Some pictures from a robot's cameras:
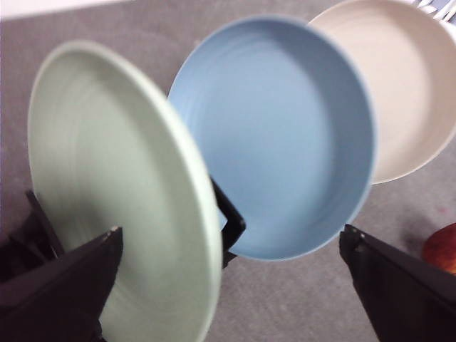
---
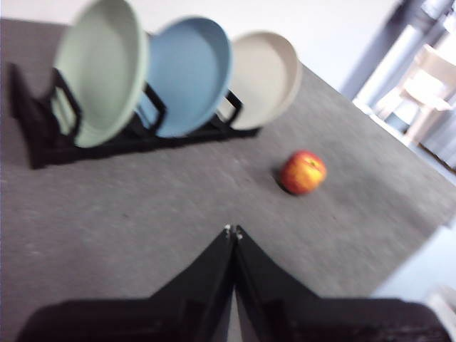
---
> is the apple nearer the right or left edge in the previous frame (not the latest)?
right
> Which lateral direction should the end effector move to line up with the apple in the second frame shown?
right
